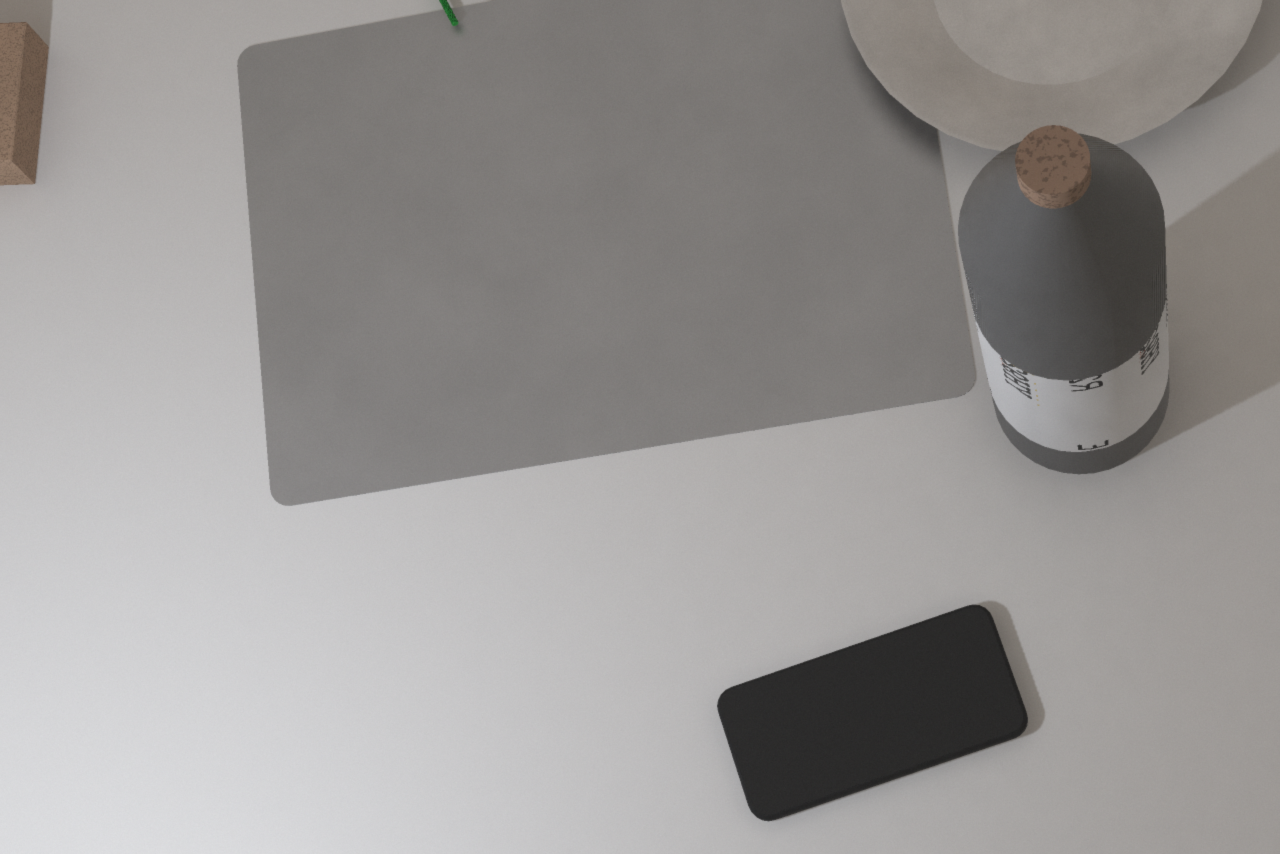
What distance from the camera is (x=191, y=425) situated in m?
1.563

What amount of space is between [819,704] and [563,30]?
0.398 metres

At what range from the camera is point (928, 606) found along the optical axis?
1464mm

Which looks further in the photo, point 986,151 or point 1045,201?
point 986,151

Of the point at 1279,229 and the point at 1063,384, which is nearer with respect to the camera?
the point at 1063,384

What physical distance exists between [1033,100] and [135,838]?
0.595 meters

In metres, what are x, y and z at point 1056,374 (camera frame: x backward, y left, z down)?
(-1.317, -0.186, -0.023)

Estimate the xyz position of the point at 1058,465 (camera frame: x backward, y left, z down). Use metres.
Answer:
(-1.461, -0.207, 0.019)

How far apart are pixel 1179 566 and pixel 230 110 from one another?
569 millimetres

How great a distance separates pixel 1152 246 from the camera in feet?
4.091

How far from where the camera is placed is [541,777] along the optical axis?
58.04 inches

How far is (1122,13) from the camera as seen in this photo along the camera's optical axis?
5.024 ft

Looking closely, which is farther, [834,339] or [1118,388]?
[834,339]

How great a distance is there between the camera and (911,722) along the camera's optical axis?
144.1 centimetres

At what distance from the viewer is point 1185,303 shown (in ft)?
4.874

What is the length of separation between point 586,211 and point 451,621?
229 mm

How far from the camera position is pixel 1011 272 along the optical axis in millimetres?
1241
